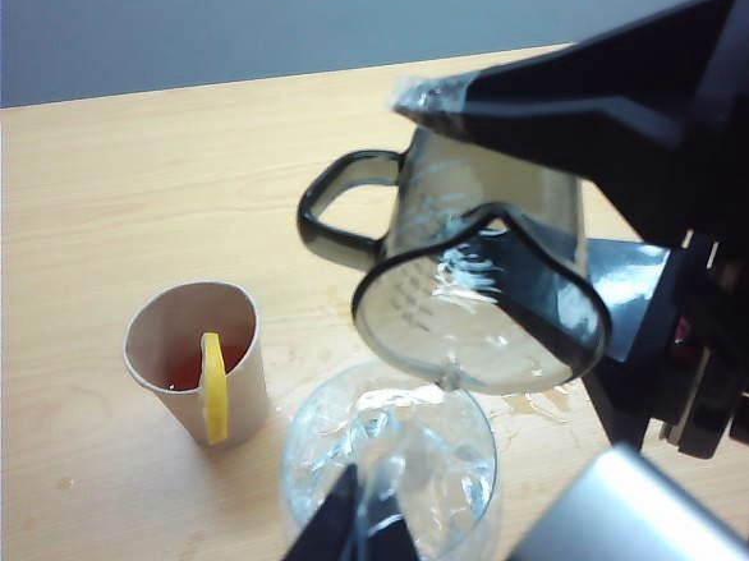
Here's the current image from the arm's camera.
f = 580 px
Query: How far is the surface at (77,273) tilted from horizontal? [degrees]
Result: Around 0 degrees
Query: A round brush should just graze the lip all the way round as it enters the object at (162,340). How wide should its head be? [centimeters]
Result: Around 7.0 centimeters
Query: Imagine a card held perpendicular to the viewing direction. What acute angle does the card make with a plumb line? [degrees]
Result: Around 50 degrees
